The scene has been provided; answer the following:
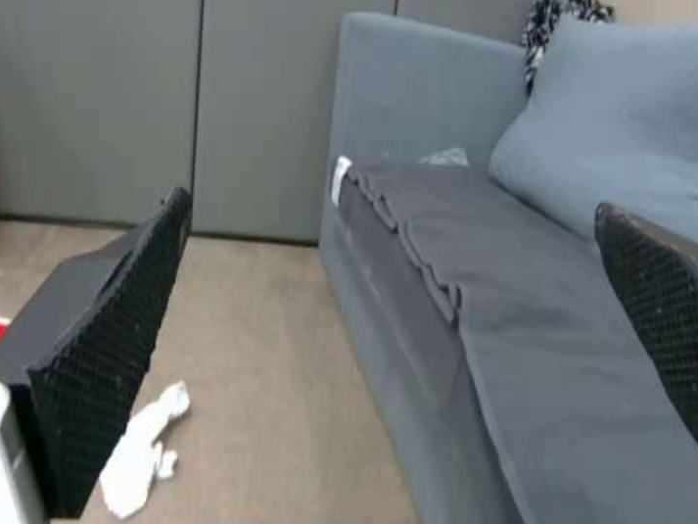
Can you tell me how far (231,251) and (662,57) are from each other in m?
1.105

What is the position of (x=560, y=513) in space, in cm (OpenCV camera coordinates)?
(15.6, 13.9, 35.4)

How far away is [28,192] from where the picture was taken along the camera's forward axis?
1.322 m

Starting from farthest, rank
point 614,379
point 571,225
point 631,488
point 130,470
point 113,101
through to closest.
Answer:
point 113,101 > point 571,225 > point 130,470 > point 614,379 > point 631,488

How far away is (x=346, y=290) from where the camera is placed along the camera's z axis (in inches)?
45.15

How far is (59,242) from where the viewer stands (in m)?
1.277

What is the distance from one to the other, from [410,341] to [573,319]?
0.209 metres

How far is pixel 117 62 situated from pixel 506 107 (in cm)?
109.6

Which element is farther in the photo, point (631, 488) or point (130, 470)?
point (130, 470)

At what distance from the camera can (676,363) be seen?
0.313 ft

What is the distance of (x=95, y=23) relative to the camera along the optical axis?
1247mm

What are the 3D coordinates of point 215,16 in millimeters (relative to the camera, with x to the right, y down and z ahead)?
(-371, -515, 1305)

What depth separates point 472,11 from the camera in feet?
4.798

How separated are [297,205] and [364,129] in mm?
328

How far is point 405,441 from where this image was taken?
74.9 centimetres

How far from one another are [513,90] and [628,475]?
113.1cm

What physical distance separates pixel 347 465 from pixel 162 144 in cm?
93.3

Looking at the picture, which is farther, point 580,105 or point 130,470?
point 580,105

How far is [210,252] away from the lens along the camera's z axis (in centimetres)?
136.5

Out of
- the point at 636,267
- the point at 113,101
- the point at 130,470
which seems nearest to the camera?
the point at 636,267

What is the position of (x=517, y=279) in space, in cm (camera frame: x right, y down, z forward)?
(23.0, 1.7, 64.7)

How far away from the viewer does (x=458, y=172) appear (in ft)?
4.018

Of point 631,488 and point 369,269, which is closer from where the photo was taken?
point 631,488
